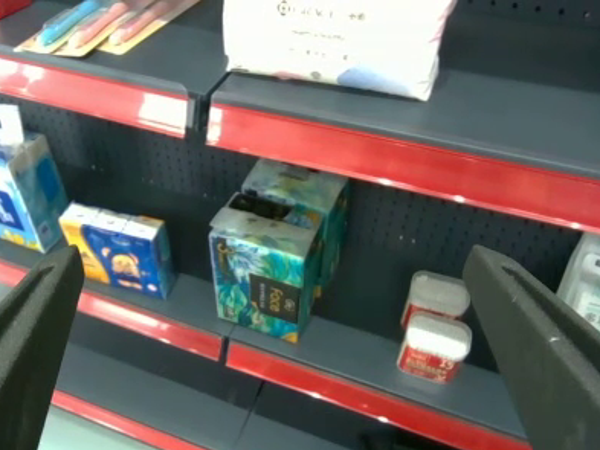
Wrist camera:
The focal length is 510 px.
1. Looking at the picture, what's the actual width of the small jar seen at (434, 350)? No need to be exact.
around 8 cm
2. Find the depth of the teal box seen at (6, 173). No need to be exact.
around 73 cm
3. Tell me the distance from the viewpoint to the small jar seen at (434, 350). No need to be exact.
around 66 cm
